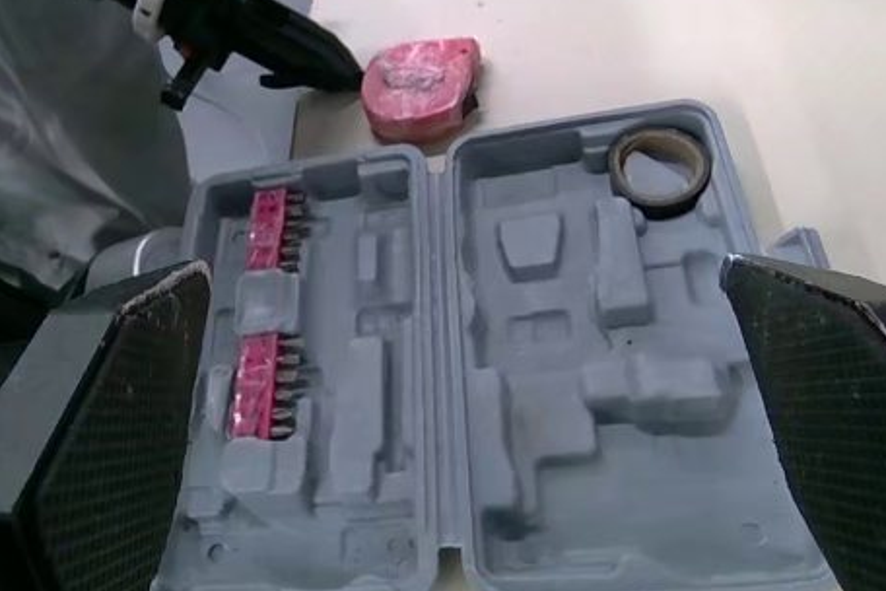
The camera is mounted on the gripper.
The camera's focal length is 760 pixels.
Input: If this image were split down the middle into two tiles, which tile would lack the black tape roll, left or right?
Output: left
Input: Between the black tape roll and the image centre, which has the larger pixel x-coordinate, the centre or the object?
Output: the object
